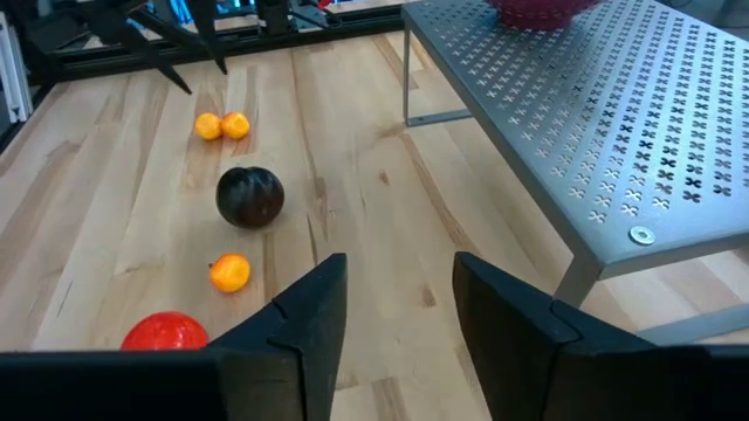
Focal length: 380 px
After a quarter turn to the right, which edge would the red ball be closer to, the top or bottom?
Top

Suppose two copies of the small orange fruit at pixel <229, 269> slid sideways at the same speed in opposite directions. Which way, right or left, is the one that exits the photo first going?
Left

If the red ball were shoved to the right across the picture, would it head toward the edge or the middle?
The middle

